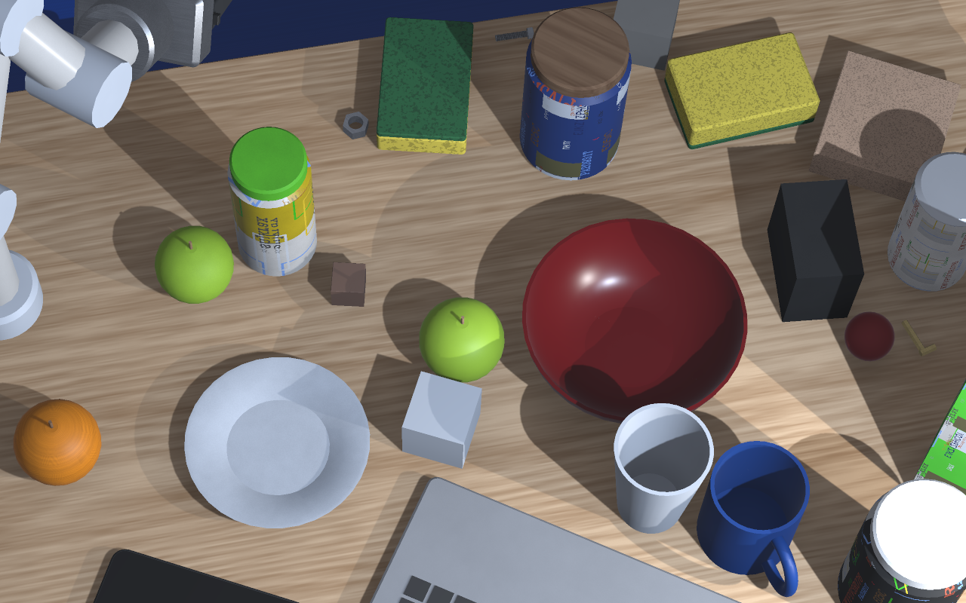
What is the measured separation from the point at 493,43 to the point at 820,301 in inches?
14.53

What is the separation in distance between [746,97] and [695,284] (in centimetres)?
17.8

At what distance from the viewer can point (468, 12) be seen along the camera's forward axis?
2228 mm

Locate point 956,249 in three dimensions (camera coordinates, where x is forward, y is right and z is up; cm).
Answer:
(180.1, 37.3, 4.1)

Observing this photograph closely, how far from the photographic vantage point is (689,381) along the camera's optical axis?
181.7cm

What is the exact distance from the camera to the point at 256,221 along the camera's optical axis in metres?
1.774

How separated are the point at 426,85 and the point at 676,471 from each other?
39.5 centimetres

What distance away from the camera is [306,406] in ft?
5.931

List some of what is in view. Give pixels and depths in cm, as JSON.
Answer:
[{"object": "mug", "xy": [757, 503], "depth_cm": 178.3}, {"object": "sponge", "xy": [425, 86], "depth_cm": 191.1}]

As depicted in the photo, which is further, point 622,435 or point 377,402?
point 377,402

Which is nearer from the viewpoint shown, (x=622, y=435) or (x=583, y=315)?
(x=622, y=435)

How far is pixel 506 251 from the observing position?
6.161ft

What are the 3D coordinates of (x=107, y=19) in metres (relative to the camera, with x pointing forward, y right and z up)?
(1.699, -0.279, 0.209)

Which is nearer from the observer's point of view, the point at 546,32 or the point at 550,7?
the point at 546,32

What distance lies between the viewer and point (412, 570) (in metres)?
1.742

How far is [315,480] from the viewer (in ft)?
5.840

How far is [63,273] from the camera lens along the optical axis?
185.8 centimetres

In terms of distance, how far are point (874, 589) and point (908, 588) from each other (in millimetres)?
37
